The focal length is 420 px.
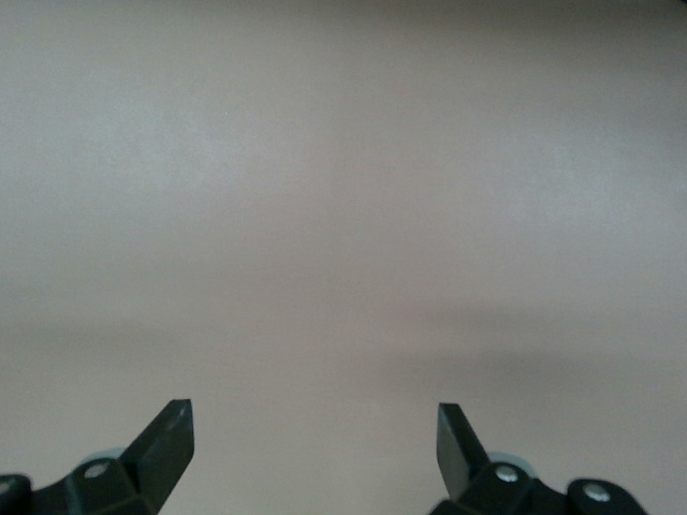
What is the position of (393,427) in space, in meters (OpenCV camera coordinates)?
(0.068, 0.243, 0.598)

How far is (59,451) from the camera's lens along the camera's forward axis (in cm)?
59.1

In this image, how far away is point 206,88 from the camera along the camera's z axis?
0.53 meters

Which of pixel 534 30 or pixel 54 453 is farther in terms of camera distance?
pixel 54 453

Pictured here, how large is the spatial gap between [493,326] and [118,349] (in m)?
0.53

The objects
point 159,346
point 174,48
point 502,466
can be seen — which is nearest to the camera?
point 502,466

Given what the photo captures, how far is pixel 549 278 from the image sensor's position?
575 millimetres

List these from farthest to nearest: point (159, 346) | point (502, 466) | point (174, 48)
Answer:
point (159, 346)
point (174, 48)
point (502, 466)

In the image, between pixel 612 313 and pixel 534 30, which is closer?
pixel 534 30

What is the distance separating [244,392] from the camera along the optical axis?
587 mm

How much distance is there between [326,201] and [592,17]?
417mm

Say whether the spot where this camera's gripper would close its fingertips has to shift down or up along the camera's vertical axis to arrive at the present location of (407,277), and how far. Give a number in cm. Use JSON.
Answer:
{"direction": "up", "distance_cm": 3.5}

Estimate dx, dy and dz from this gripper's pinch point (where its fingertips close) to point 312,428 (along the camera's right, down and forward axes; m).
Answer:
(-0.037, 0.184, 0.432)

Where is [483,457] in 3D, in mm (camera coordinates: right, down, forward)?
(38, 55, 115)

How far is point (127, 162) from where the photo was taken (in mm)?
544

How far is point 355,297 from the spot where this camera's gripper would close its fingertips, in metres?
0.41

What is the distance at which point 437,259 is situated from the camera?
56.8cm

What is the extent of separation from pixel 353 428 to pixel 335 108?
445mm

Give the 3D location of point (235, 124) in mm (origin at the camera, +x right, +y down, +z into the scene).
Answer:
(-144, -175, 541)

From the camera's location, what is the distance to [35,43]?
20.58 inches

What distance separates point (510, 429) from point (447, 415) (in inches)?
21.53

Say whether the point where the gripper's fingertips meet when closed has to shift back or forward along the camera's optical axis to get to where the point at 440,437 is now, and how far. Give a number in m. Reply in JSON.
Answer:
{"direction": "back", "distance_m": 0.019}

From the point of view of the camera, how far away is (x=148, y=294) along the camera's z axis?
566 millimetres

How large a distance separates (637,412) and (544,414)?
13.7cm

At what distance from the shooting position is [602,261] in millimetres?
574

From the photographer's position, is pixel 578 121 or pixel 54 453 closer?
pixel 578 121

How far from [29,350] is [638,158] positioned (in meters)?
0.88
